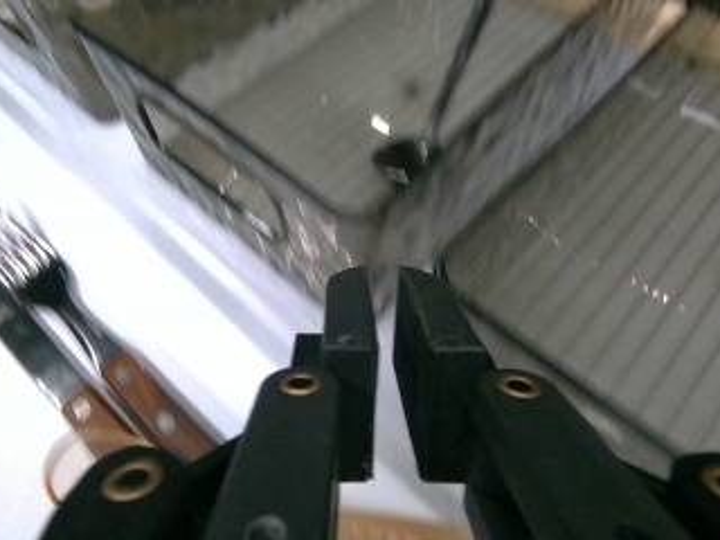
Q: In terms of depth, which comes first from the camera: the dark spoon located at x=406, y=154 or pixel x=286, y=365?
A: Pixel x=286, y=365.
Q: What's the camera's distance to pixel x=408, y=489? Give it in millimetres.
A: Approx. 166 millimetres.
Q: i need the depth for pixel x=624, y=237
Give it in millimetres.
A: Approx. 219 millimetres.
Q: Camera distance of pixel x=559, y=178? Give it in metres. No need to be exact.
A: Approx. 0.24 metres.
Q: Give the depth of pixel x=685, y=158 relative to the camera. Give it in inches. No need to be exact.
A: Approx. 10 inches.
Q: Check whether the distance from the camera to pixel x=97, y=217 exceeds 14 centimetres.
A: Yes.
